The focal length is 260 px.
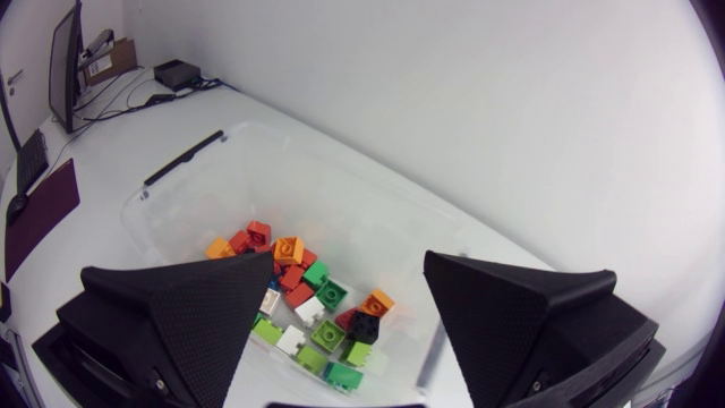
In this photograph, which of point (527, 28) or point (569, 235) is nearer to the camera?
point (527, 28)

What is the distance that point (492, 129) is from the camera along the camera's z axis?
15.50 inches

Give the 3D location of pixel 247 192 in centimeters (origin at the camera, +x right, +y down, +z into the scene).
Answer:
(-14.0, 0.1, 32.5)

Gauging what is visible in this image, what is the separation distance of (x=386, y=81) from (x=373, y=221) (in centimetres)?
31.6

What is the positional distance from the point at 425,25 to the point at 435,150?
23.9cm

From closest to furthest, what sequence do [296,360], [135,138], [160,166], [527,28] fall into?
[296,360], [527,28], [160,166], [135,138]

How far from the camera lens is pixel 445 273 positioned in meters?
0.09

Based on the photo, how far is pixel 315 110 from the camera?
1.973 feet

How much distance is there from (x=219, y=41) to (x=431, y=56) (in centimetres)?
69.0

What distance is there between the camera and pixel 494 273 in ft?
0.20

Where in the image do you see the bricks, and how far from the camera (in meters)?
(306, 288), 0.298 meters

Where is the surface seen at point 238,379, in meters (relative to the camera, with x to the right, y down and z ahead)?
(-0.135, 0.223, 0.223)

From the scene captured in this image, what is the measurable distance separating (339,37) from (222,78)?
20.48 inches

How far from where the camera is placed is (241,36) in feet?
1.97

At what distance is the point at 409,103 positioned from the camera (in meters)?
0.46

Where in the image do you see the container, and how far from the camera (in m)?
(245, 153), 0.292 m

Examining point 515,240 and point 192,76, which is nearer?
point 515,240

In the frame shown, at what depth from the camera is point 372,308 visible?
0.31m

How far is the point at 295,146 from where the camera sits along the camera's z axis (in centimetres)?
26.5
